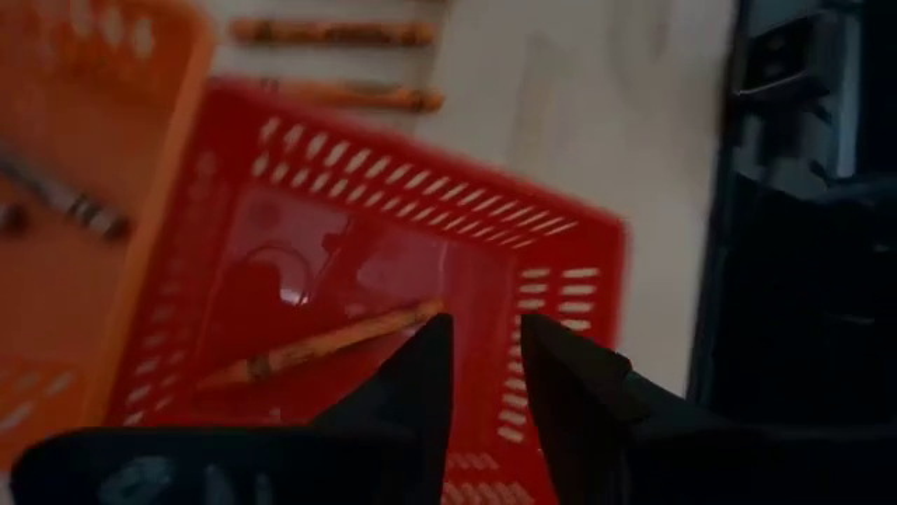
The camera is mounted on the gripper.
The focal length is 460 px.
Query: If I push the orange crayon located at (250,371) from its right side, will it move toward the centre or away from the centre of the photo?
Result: away from the centre
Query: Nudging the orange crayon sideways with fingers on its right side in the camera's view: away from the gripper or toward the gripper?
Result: away from the gripper
